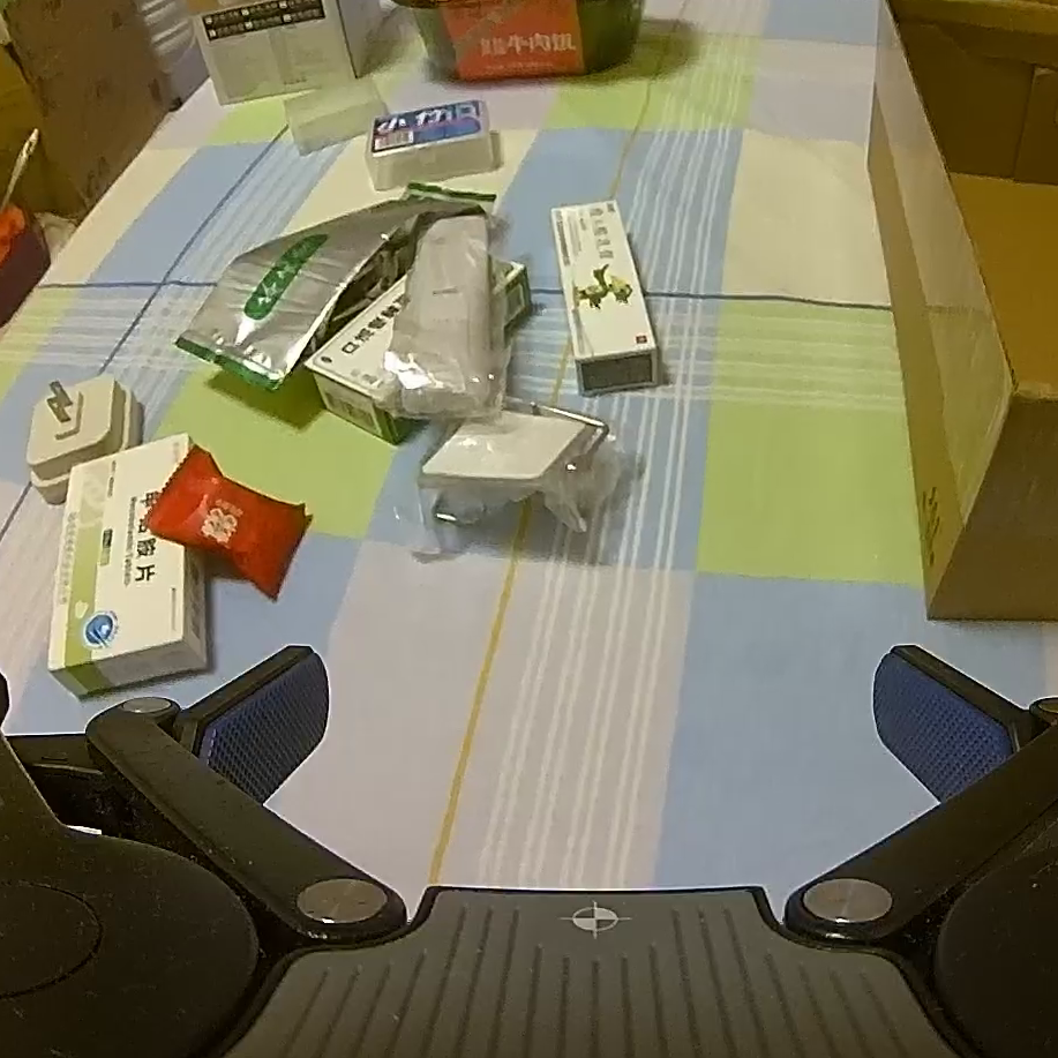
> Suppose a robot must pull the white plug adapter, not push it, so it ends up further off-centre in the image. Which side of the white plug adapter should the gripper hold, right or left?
left
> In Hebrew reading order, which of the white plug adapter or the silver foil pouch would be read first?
the silver foil pouch
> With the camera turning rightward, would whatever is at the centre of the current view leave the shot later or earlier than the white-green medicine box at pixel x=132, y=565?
later
